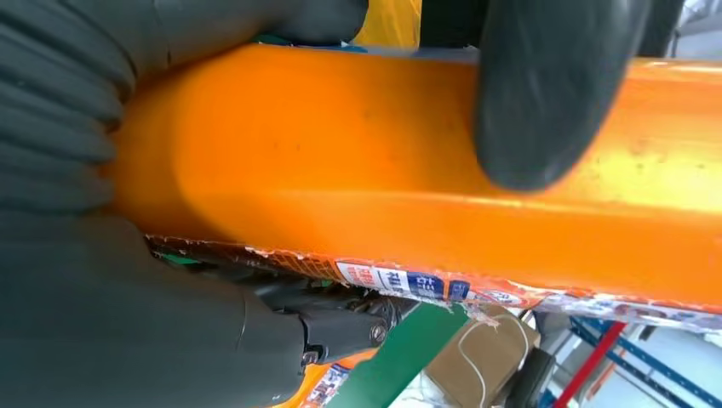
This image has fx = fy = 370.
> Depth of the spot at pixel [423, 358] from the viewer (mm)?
708
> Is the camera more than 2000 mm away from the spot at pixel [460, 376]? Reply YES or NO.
NO
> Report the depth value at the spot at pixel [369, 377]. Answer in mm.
603
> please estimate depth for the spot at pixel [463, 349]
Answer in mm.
780
